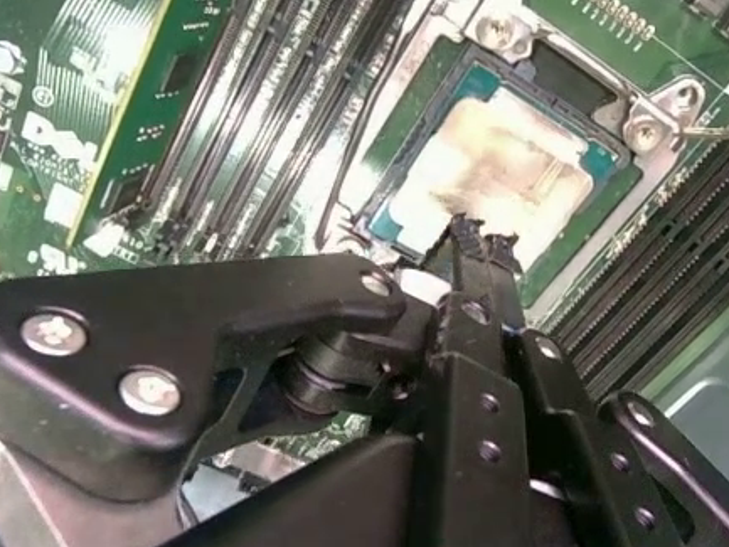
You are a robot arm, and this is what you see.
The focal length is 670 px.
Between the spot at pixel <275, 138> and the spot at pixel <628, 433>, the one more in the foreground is the spot at pixel <628, 433>.
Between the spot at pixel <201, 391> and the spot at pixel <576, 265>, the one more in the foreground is the spot at pixel <201, 391>.
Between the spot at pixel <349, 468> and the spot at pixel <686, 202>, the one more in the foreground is the spot at pixel <349, 468>.
